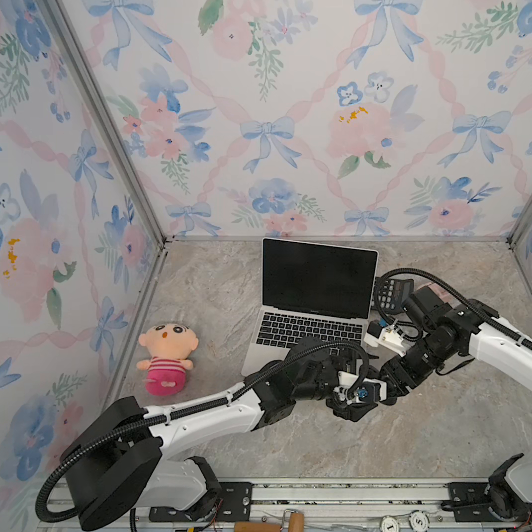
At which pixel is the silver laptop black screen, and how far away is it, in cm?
(331, 306), 103.7 cm
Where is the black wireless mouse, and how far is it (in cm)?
(353, 411), 69.6 cm
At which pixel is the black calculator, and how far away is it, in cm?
(393, 292), 106.1 cm
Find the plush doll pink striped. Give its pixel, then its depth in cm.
(170, 347), 89.8 cm
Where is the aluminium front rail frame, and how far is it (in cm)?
(353, 516), 74.4 cm
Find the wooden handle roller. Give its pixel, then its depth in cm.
(292, 524), 71.5 cm
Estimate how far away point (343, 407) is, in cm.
68.0
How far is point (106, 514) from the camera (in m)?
0.423
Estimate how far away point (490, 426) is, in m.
0.855
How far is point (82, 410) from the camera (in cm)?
86.6
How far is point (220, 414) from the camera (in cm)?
52.9
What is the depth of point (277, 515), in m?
0.741
